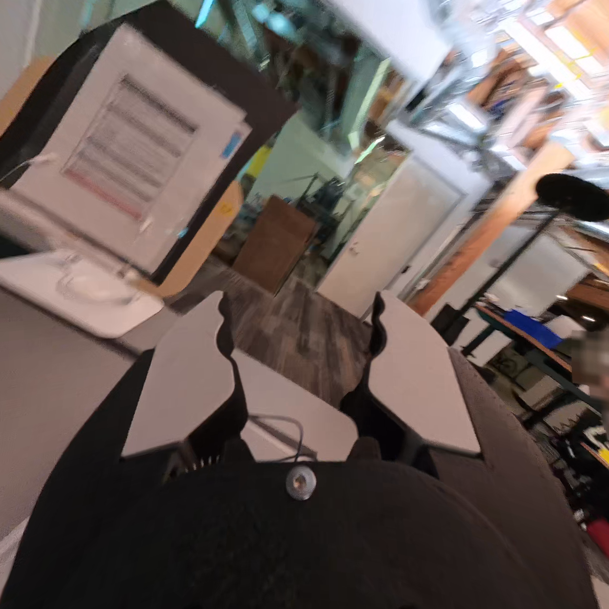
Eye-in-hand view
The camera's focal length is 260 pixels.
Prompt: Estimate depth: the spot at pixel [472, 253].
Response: 259 cm

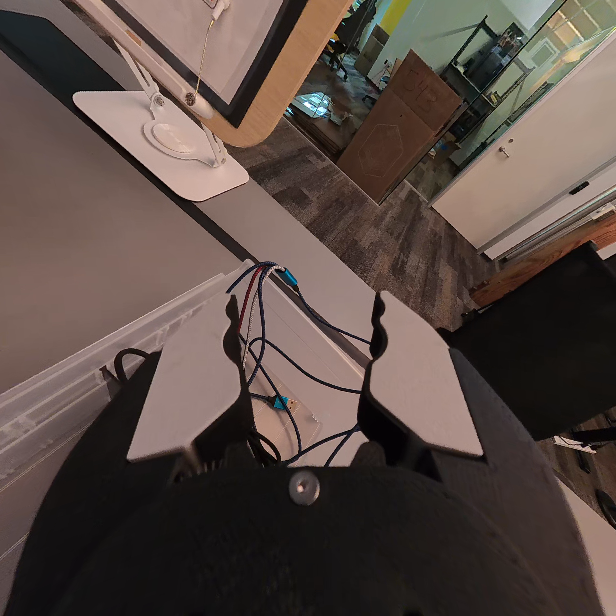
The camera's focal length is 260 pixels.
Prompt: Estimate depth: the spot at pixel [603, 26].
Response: 288 cm

